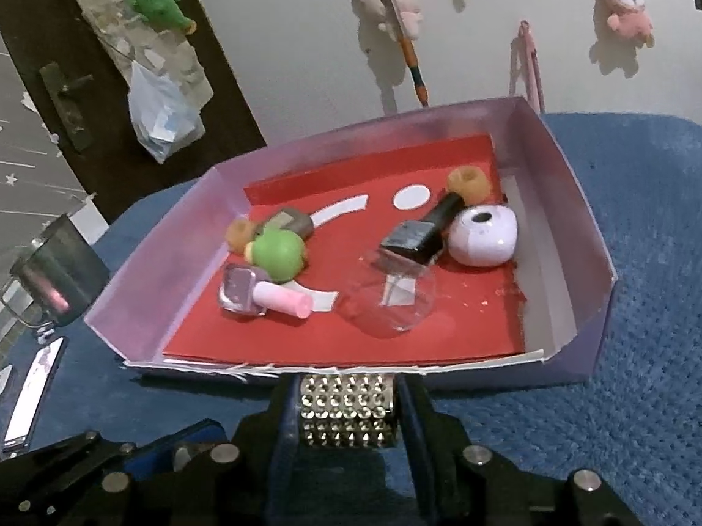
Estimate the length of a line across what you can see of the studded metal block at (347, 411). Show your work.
Actual span: about 2.3 cm
Endpoints: (347, 374), (347, 446)
Span in pixels = 446 - 374 = 72 px
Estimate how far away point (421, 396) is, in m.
0.104
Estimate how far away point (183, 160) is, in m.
1.044
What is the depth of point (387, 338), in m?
0.215
